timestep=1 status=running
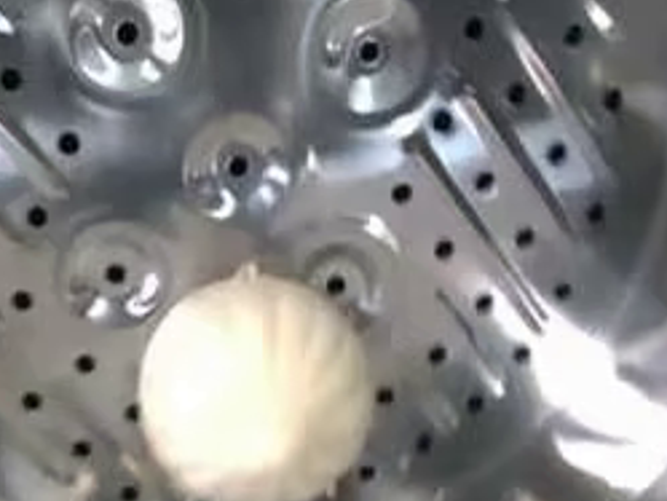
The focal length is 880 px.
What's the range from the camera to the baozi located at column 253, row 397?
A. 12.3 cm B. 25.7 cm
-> B
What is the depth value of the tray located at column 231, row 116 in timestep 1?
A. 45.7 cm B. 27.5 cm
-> B
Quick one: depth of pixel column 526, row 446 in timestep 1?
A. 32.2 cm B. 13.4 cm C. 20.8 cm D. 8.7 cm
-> A
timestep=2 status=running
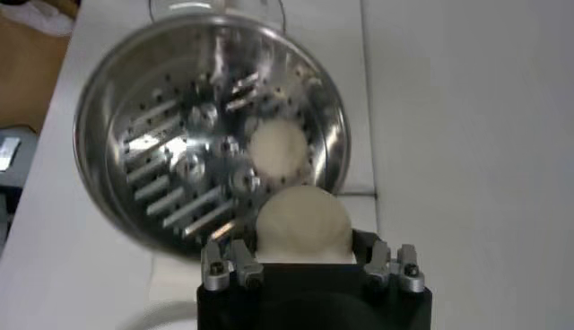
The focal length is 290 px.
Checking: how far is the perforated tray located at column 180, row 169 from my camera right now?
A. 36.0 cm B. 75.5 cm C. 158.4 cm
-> A
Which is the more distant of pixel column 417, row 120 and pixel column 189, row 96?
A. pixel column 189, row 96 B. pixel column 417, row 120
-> B
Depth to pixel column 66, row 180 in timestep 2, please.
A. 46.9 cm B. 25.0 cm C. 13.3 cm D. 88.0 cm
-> A
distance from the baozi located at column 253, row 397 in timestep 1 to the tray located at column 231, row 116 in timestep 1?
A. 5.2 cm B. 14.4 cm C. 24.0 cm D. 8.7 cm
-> D
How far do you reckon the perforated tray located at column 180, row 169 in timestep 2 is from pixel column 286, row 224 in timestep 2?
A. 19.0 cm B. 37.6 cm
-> A
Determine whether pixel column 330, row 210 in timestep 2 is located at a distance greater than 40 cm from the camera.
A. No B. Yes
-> A
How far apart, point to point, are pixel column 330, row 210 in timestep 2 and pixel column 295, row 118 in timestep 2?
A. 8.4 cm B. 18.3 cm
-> B
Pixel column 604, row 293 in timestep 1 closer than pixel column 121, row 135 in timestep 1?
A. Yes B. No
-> B
